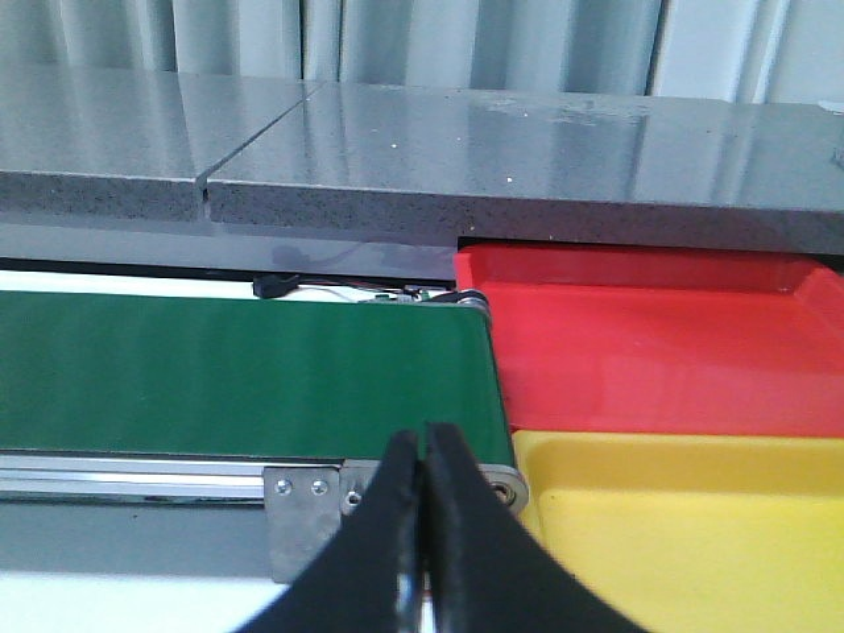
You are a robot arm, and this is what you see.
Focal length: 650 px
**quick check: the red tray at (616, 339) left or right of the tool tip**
right

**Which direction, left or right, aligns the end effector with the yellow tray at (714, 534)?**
right

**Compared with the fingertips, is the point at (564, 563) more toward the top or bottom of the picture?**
bottom

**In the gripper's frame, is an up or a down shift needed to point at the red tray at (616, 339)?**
down

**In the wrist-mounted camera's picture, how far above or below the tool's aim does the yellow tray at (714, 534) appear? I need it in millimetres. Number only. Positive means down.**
161

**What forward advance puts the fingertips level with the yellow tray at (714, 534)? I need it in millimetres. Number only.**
178

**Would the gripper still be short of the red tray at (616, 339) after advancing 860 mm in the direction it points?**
no

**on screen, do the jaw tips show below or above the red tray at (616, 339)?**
below

